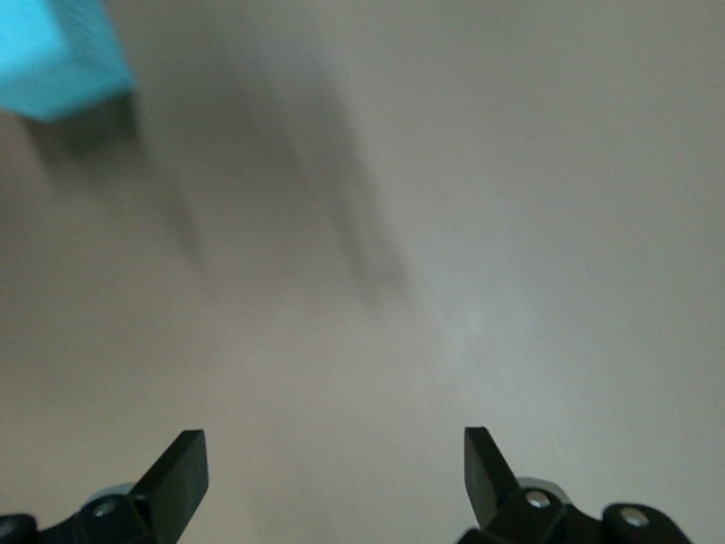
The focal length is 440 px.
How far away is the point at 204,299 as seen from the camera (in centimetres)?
27.4

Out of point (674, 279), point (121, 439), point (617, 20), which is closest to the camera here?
point (617, 20)

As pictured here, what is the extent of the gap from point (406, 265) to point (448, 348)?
0.060m

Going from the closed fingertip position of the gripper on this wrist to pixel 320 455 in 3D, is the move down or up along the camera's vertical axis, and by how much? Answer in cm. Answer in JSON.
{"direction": "down", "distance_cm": 6.1}

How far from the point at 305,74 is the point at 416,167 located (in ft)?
0.271

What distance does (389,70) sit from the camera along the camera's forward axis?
0.817 ft

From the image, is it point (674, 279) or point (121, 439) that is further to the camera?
point (121, 439)

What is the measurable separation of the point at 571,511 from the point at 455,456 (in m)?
0.201

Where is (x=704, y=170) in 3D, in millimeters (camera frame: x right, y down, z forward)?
(202, -62, 259)

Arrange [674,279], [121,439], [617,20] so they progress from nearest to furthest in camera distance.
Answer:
[617,20]
[674,279]
[121,439]

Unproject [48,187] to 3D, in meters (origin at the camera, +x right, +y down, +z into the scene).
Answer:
(-0.190, -0.052, 0.261)

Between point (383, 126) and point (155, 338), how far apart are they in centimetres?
19.4

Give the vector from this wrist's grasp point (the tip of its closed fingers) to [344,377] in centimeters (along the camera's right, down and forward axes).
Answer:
(-0.2, 0.7, 11.9)

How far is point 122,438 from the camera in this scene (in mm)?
291

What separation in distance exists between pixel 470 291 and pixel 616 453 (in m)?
0.152

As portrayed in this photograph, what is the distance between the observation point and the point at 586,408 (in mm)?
286

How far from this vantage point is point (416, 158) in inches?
10.16

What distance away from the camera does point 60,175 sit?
0.259 metres

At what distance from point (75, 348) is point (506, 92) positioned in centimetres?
31.1

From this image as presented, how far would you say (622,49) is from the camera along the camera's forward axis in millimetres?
247

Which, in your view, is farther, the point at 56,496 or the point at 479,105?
the point at 56,496

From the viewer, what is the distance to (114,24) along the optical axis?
24.4cm

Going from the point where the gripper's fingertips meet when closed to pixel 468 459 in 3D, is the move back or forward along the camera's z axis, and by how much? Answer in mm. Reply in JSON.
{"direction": "back", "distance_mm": 22}

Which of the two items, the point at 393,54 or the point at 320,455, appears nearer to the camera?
the point at 393,54

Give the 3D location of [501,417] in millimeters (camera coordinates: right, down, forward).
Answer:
(89, 94, 287)

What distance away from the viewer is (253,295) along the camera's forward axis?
273mm

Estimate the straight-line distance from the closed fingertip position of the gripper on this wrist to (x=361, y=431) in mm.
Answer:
133
